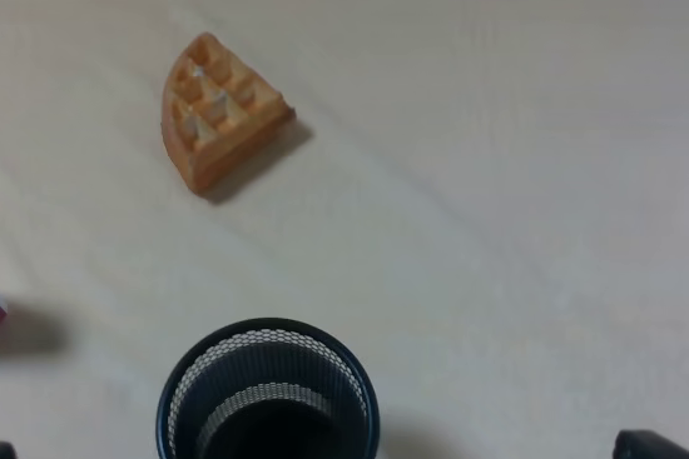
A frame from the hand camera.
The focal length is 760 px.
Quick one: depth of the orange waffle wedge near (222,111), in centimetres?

Approx. 46.2 centimetres

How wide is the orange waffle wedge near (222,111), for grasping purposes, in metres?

Approx. 0.074 metres

